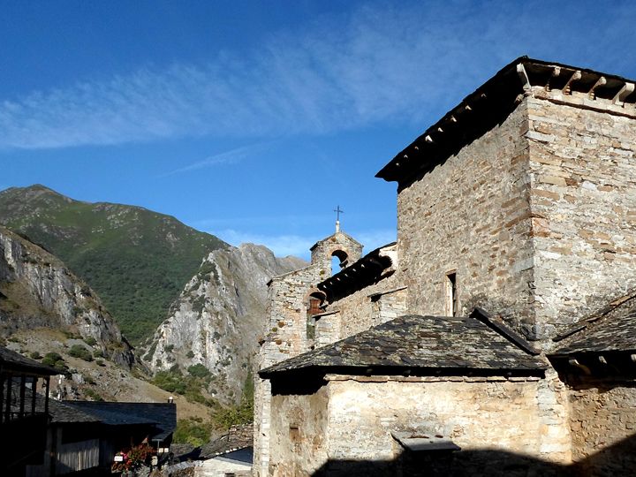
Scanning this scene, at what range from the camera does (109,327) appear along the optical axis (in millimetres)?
66527

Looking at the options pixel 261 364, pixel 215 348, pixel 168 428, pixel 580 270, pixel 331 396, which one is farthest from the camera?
pixel 215 348

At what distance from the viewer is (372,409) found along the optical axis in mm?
7581

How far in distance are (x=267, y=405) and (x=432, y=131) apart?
1013cm

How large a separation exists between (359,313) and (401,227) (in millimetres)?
3451

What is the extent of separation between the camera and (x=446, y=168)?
37.6 feet

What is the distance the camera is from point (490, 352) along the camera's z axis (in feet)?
27.4

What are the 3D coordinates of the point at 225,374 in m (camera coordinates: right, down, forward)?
(-11.13, 16.44, 71.33)

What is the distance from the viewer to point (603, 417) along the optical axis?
25.4ft

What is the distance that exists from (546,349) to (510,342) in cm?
57

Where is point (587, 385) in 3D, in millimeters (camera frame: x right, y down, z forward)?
(3804, 2074, 8003)

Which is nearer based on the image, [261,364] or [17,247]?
[261,364]

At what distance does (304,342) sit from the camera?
60.7ft

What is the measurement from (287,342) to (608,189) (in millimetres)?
11293

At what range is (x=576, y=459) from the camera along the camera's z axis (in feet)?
26.8

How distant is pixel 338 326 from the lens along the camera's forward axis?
1681 cm

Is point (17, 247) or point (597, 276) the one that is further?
point (17, 247)

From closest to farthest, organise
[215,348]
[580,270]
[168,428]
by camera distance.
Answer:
1. [580,270]
2. [168,428]
3. [215,348]

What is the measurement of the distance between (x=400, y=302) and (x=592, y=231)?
4.61 metres

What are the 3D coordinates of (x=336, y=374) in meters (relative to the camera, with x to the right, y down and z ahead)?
(0.24, 1.74, 7.48)

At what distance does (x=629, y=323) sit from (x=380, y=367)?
11.8 ft

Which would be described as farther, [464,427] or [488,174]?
[488,174]

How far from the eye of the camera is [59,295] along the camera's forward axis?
206 feet
